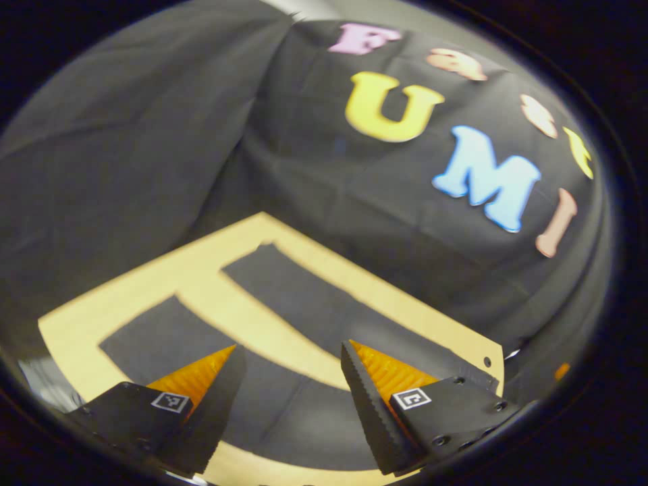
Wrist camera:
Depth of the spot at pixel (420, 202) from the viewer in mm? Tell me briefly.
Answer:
The depth is 796 millimetres.
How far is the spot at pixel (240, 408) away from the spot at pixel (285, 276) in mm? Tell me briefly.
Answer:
I'd say 427 millimetres.
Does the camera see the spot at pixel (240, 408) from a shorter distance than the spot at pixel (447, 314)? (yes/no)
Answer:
yes
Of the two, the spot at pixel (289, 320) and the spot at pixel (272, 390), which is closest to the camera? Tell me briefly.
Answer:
The spot at pixel (272, 390), it seems.
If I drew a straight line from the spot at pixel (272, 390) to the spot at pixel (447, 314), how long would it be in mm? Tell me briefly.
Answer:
Straight line: 926 millimetres.
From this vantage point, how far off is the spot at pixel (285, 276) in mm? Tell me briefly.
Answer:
Somewhere near 614 millimetres.
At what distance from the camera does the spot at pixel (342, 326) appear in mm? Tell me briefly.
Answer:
Maybe 520 millimetres.
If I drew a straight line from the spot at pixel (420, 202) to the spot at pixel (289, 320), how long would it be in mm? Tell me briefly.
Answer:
approx 689 millimetres
